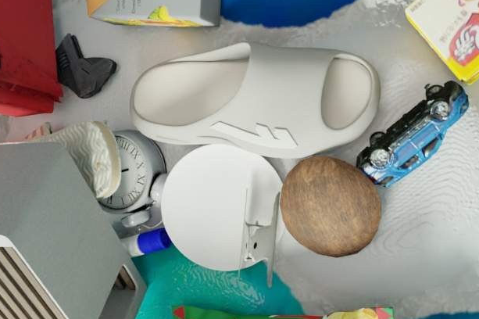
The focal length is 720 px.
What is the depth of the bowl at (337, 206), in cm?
69.0
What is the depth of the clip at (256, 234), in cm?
72.5
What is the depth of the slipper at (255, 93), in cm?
69.8
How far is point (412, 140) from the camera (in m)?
0.642
